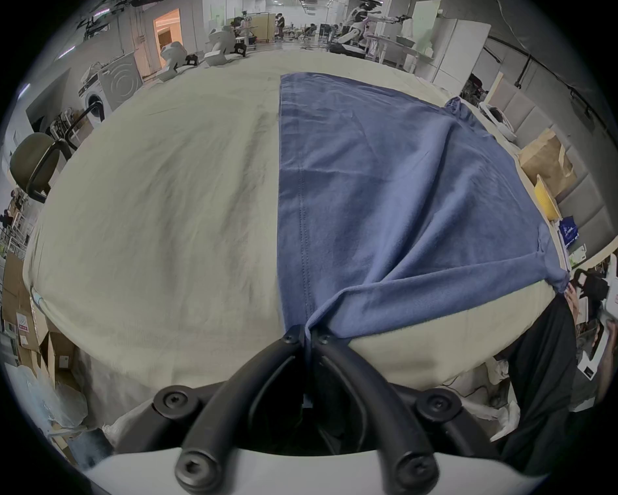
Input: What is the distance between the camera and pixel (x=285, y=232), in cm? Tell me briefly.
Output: The depth of pixel (x=285, y=232) is 12.3 centimetres.
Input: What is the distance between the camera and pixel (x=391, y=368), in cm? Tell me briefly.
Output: The depth of pixel (x=391, y=368) is 9.4 centimetres.
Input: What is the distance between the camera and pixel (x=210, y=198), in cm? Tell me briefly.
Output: The depth of pixel (x=210, y=198) is 13.1 centimetres.
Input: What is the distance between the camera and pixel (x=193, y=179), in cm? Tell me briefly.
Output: The depth of pixel (x=193, y=179) is 13.9 centimetres.
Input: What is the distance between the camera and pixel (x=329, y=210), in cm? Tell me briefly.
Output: The depth of pixel (x=329, y=210) is 13.1 centimetres.
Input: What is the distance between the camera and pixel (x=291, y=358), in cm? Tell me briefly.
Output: The depth of pixel (x=291, y=358) is 7.7 centimetres.
